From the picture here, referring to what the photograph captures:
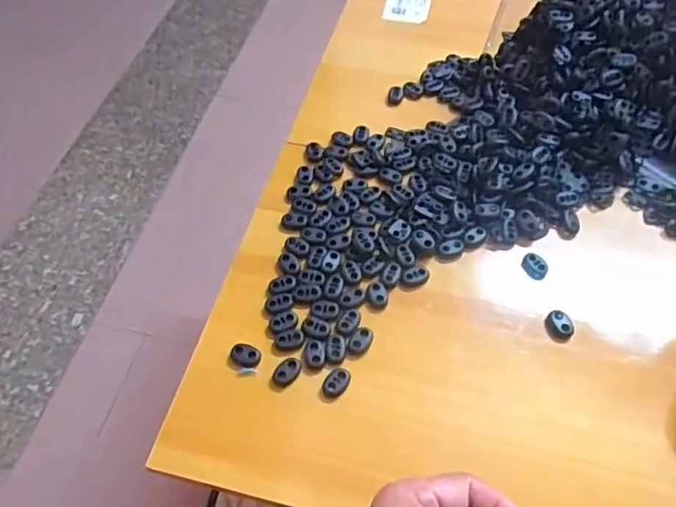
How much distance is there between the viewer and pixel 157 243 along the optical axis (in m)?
1.061

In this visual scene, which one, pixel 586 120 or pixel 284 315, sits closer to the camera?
pixel 284 315

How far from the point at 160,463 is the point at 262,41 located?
1.239 meters

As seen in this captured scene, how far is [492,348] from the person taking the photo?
0.410m

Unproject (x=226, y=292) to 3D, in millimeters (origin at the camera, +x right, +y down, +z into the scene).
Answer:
(-84, 30, 429)

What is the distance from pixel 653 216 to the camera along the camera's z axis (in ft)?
1.540

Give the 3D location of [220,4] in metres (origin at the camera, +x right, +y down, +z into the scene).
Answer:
(-0.318, -0.678, 1.547)

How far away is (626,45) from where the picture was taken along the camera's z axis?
50.9 cm

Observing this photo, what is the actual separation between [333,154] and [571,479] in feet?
1.036

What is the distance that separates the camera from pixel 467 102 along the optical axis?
543mm

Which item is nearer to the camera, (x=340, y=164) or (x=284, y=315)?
(x=284, y=315)

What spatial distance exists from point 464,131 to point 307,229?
0.569 ft

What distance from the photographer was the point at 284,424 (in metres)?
0.380

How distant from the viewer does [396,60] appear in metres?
0.594

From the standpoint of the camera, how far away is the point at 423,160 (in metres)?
0.501

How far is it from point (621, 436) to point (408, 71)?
15.37 inches

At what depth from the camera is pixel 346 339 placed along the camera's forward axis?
406 millimetres

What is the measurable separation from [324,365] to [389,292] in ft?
0.249

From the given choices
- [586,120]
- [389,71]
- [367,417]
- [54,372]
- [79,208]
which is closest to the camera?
[367,417]

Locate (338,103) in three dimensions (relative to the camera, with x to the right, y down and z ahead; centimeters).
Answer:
(0.0, -14.7, 56.0)

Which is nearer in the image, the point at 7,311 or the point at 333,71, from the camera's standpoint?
the point at 333,71

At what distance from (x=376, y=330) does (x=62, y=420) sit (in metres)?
0.692

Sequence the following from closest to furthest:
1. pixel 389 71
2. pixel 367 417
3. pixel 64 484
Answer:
pixel 367 417
pixel 389 71
pixel 64 484
